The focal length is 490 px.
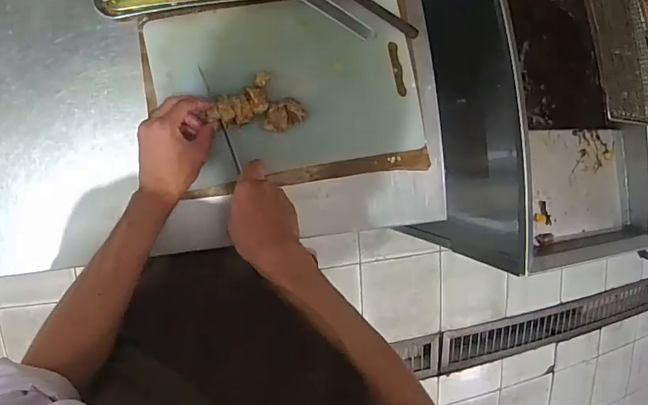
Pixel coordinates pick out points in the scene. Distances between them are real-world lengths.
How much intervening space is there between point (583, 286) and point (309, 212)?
1.732 meters

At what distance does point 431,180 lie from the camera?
70.4cm

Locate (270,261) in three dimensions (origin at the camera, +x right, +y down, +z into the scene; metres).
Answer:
(-0.057, 0.063, 0.514)

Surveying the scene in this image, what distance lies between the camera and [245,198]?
54.5cm

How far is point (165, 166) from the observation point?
52.4cm

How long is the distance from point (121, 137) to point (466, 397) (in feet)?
5.552

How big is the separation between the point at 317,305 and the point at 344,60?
33.9 centimetres

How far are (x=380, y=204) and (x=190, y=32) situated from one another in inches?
13.60

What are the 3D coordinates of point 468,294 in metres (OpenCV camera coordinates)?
(0.545, 0.320, 1.726)

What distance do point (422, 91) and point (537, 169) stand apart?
0.307m

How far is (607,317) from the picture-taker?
196.3cm

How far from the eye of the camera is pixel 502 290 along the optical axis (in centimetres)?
175.8

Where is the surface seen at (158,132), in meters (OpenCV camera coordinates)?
(-0.181, -0.080, 0.516)

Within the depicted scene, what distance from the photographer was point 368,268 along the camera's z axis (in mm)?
1616

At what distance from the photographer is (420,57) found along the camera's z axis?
2.237 ft

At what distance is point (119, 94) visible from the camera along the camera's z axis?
0.575 meters

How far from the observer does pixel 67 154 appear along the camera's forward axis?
0.560 meters
